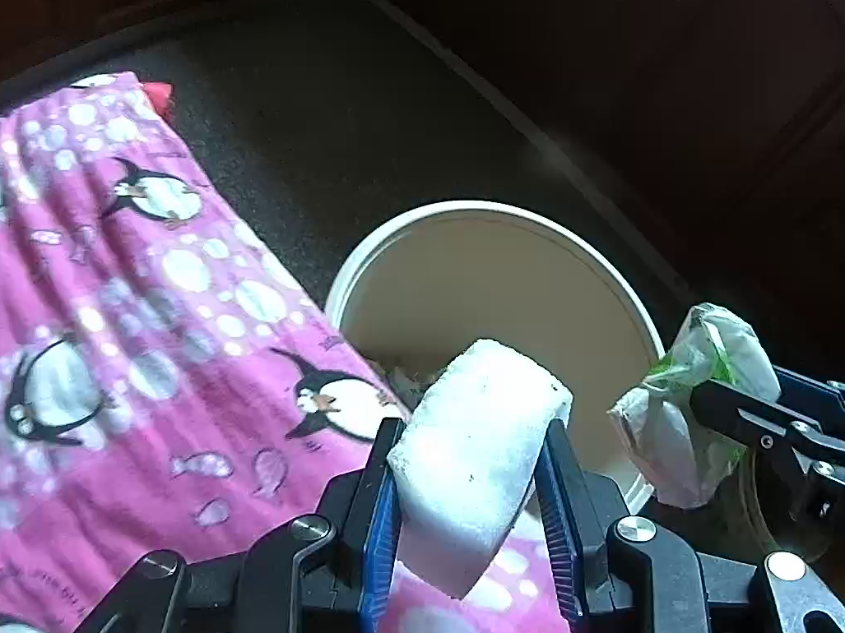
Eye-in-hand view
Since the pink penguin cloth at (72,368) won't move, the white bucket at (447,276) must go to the left in the image to meet it.
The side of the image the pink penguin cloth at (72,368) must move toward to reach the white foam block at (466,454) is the right.
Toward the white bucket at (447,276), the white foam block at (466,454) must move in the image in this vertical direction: up.
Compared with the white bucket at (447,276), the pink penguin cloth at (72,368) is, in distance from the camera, closer.
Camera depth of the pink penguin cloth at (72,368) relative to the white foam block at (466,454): farther.
